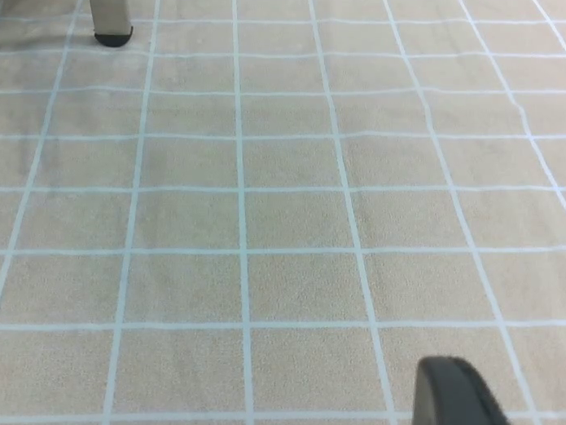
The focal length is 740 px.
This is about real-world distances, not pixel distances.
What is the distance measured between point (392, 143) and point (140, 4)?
199 mm

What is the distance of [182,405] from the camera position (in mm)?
260

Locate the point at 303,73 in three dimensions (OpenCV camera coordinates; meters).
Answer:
(0.011, -0.079, 0.422)

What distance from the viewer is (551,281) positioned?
317 mm

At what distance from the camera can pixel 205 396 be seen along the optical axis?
26.4cm

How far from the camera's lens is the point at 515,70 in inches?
17.11

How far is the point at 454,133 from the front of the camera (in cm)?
38.7

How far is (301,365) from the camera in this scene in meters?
0.277

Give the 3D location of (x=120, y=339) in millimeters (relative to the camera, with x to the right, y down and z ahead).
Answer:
(-62, 49, 279)

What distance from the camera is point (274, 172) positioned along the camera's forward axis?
35.7 cm

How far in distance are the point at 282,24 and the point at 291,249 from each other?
19.3cm

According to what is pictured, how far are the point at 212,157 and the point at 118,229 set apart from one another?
65 mm

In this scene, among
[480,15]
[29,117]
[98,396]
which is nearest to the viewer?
[98,396]

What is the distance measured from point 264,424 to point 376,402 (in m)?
0.042

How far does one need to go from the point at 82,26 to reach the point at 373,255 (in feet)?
0.806

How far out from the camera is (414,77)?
424 mm

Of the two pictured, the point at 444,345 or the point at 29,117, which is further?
the point at 29,117

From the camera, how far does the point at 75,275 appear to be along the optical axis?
301mm

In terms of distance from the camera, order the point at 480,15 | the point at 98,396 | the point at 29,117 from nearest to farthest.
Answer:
1. the point at 98,396
2. the point at 29,117
3. the point at 480,15

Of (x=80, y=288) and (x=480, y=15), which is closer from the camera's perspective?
(x=80, y=288)

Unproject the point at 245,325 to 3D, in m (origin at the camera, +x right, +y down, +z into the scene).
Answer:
(-0.015, 0.044, 0.288)

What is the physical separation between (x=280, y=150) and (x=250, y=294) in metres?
0.095
